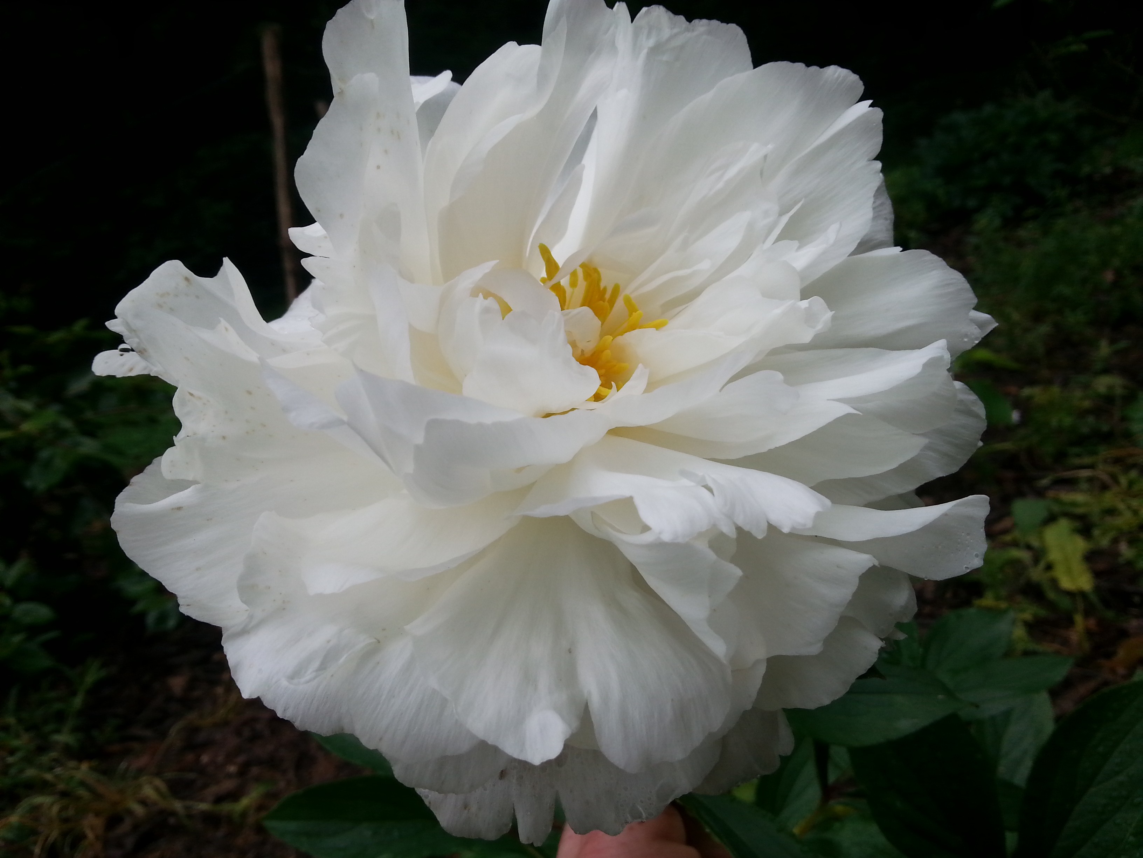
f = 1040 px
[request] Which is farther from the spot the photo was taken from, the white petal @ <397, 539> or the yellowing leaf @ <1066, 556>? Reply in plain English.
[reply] the yellowing leaf
